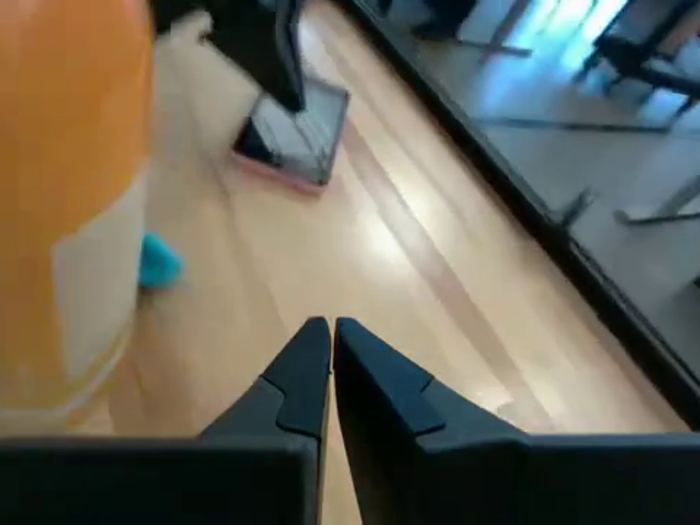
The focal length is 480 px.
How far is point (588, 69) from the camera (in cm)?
346.1
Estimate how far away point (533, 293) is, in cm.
34.9
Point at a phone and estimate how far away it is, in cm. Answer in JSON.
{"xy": [288, 140], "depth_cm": 36.7}
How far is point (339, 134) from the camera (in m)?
0.399
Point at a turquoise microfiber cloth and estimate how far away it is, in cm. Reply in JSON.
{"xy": [161, 263], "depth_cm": 24.4}
